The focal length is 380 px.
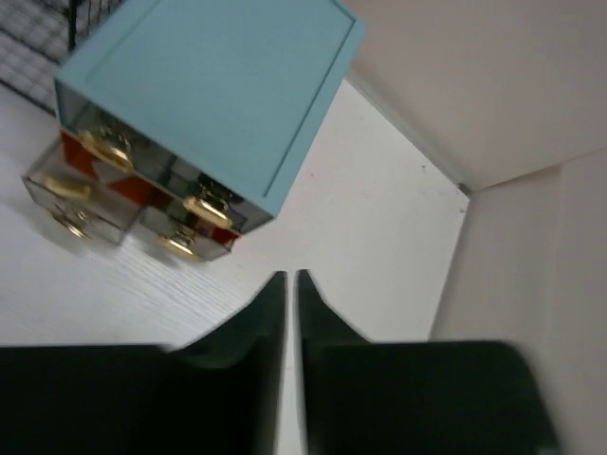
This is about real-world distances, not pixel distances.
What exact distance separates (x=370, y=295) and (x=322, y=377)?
46.6cm

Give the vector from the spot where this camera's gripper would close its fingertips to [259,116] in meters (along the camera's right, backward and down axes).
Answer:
(-0.030, -0.135, -0.106)

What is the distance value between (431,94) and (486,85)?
0.073 meters

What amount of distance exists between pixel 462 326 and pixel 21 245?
50.1cm

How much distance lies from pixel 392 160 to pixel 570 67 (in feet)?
0.772

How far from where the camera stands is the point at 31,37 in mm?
347

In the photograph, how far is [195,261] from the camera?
15.05 inches

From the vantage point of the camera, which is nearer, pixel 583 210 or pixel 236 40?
pixel 236 40

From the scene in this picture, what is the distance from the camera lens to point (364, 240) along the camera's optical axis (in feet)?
1.642

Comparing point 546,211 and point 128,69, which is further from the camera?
point 546,211

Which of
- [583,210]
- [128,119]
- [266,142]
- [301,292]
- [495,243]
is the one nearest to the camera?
[301,292]

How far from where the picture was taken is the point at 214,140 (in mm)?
261

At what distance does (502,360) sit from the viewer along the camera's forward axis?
1.32 inches

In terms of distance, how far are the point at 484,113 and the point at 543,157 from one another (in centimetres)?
11.2

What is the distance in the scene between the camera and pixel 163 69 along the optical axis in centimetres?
25.3

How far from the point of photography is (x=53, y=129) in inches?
13.45

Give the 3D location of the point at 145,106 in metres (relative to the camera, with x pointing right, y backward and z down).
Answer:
(-0.103, -0.241, -0.080)

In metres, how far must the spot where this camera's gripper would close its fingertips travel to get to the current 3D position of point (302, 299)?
0.040

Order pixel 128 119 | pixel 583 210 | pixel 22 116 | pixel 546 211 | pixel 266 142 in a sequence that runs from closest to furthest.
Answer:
pixel 128 119, pixel 266 142, pixel 22 116, pixel 583 210, pixel 546 211

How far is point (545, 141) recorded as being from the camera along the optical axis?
51.3 centimetres

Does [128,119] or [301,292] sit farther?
[128,119]

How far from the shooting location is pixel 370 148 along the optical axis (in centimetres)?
54.1

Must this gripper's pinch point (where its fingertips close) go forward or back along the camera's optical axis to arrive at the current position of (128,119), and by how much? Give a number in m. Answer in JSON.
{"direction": "forward", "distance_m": 0.083}

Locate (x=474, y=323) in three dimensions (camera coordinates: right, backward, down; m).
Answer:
(0.221, -0.487, 0.122)

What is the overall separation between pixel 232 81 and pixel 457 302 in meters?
0.427

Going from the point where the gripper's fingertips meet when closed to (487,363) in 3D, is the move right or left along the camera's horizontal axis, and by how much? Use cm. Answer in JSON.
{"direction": "right", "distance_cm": 2.1}

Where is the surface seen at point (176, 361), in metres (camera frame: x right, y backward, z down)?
(-0.011, -0.033, 0.012)
